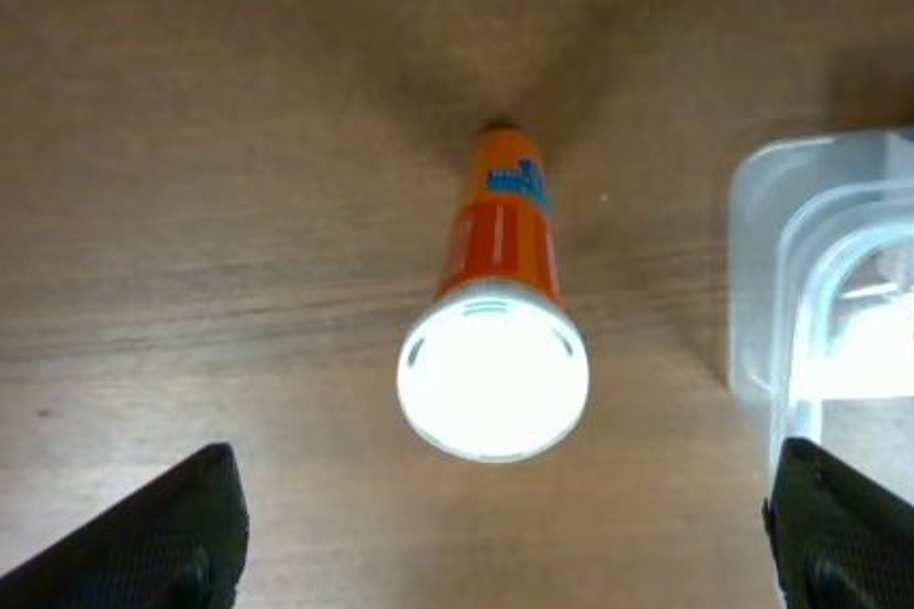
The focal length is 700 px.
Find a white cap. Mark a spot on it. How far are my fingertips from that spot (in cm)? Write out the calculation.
Where the fingertips would meet: pixel (506, 478), depth ≈ 9.5 cm
White cap: pixel (495, 360), depth ≈ 12.5 cm
Ahead = object depth - fingertip depth = 12.5 - 9.5 = 3.0 cm
Right of the fingertips ≈ -0.2 cm
Down from the fingertips ≈ -1.1 cm
Total distance = √(ahead² + right² + down²) = √(3.0² + (-0.2)² + (-1.1)²) = 3.2 cm
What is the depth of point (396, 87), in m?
0.244
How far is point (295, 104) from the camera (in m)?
0.247
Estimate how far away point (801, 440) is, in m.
0.092
